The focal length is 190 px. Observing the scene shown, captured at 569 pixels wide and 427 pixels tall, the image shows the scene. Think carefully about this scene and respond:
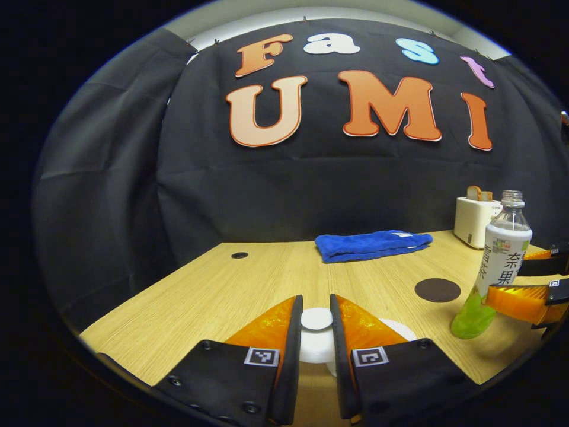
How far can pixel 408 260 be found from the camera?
0.39 meters

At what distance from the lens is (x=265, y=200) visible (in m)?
0.65

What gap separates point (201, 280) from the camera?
405 millimetres

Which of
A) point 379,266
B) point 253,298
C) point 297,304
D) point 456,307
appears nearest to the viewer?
point 297,304

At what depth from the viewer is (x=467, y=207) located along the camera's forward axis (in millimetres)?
372

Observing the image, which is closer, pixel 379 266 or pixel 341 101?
pixel 379 266

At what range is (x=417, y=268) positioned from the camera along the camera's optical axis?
0.34 metres

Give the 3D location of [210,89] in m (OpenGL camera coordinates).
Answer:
(-0.322, 0.555, -0.564)

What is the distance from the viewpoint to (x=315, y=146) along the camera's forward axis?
1.876 feet

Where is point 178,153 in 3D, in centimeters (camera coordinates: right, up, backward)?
(-40.9, 25.2, -60.7)

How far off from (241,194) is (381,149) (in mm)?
504

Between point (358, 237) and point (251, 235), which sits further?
point (251, 235)

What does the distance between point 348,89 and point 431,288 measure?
695mm

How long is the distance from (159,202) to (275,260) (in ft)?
1.66

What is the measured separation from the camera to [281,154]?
59.8 centimetres

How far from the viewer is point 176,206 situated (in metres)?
0.65

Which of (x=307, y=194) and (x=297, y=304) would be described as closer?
(x=297, y=304)

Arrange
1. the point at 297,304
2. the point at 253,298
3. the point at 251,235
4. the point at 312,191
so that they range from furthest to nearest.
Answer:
1. the point at 251,235
2. the point at 312,191
3. the point at 253,298
4. the point at 297,304

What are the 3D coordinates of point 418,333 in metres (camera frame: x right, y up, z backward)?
(0.171, -0.186, -0.156)

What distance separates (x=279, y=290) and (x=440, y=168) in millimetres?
650

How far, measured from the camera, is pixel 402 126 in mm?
474

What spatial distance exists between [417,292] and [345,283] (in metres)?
0.15

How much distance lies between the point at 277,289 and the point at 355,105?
0.65 m
